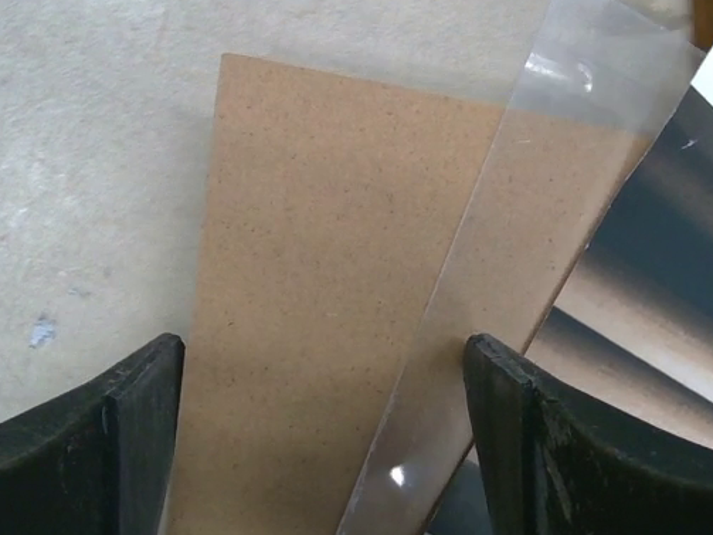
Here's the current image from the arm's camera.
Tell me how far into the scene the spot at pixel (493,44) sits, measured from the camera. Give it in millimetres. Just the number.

181

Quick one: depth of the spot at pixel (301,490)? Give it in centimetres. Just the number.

15.0

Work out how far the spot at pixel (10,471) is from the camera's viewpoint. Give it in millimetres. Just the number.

67

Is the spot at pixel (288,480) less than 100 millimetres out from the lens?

Nope.

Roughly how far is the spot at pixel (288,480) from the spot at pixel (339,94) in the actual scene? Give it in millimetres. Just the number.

92

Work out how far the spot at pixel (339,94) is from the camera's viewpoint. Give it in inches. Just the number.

5.5

